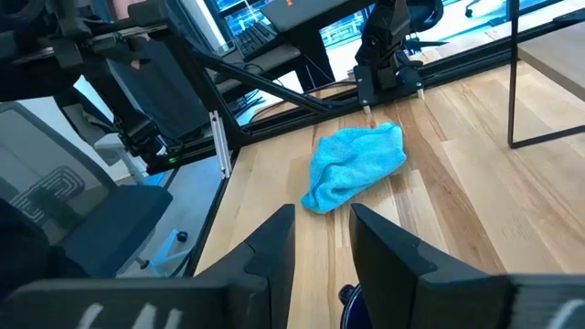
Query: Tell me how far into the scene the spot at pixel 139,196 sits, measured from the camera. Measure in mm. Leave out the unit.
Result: 1432
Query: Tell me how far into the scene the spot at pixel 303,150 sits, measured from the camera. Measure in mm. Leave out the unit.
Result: 604
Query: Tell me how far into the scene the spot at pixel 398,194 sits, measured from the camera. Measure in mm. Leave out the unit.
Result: 420
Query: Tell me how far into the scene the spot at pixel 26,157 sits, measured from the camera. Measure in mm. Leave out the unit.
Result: 1300
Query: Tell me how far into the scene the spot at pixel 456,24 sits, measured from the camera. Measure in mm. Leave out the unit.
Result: 2750
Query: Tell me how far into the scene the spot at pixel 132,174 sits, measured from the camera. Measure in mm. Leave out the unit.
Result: 1566
